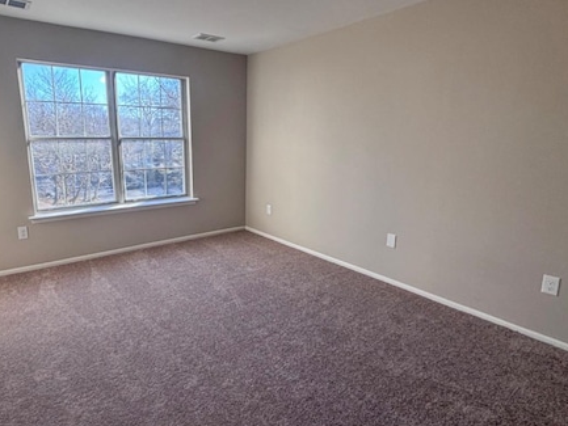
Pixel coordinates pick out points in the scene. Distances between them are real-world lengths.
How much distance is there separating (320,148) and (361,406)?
255cm

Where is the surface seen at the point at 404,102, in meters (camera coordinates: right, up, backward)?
(0.95, 0.90, -3.06)

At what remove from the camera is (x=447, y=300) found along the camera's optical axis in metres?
3.01

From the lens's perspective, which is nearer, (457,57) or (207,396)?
(207,396)

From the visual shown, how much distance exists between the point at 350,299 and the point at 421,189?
1062 mm

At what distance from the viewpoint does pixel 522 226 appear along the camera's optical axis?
2572 mm

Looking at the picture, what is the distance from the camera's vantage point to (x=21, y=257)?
3122 mm

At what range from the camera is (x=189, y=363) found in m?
2.05

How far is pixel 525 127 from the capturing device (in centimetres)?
248

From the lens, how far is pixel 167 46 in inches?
147

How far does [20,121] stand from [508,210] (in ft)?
13.0

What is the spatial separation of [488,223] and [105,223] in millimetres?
3474

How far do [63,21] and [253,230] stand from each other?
3.13m

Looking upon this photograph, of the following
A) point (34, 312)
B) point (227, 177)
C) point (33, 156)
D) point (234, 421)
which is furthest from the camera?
point (227, 177)

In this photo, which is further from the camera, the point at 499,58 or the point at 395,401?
the point at 499,58

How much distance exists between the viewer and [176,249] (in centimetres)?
398

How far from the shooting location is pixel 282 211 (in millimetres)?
4375

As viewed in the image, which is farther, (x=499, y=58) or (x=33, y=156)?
(x=33, y=156)

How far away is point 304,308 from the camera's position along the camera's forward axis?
2805mm

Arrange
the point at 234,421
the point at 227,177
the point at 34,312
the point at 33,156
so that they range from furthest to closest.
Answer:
the point at 227,177 → the point at 33,156 → the point at 34,312 → the point at 234,421

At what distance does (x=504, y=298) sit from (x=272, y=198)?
256cm

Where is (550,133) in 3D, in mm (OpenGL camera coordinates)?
(1580, 486, -2397)

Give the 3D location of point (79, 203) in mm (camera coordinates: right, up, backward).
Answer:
(-2168, 95, -3478)
